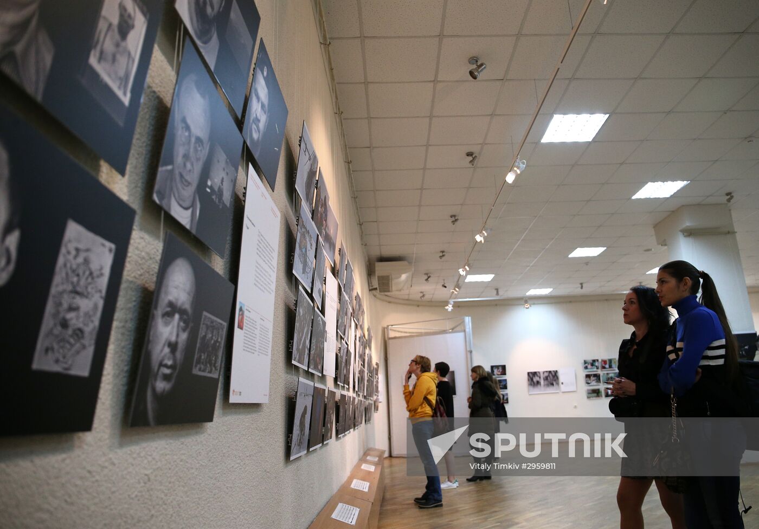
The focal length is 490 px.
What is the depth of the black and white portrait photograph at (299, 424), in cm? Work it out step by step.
Opposite edges: (306, 379), (297, 458)
Real size ≈ 35.6 cm
Size in the image = sqrt((306 - 297)^2 + (458 - 379)^2) = 80 px
Depth = focal length * real size / size in the image = 490 * 35.6 / 80 = 218.1 cm
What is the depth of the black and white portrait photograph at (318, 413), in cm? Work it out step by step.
Opposite edges: (319, 385), (314, 449)
Real size ≈ 34.2 cm
Size in the image = sqrt((319 - 314)^2 + (449 - 385)^2) = 64 px
Depth = focal length * real size / size in the image = 490 * 34.2 / 64 = 261.8 cm
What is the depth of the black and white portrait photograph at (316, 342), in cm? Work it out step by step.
Opposite edges: (320, 313), (314, 374)
Real size ≈ 33.4 cm
Size in the image = sqrt((320 - 314)^2 + (374 - 313)^2) = 61 px
Depth = focal length * real size / size in the image = 490 * 33.4 / 61 = 268.3 cm
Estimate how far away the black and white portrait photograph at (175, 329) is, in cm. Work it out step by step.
Opposite edges: (172, 233), (134, 427)
Real size ≈ 39.9 cm
Size in the image = sqrt((172 - 134)^2 + (427 - 233)^2) = 198 px
Depth = focal length * real size / size in the image = 490 * 39.9 / 198 = 98.7 cm
